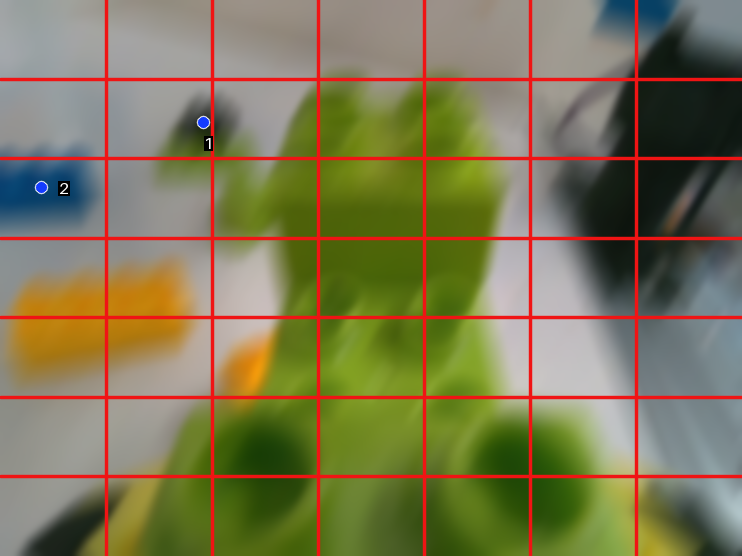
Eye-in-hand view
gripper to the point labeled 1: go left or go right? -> I'm going with left.
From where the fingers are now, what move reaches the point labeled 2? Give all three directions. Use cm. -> 18.3 centimeters left, 1.0 centimeters up and 17.2 centimeters forward from the fingertips.
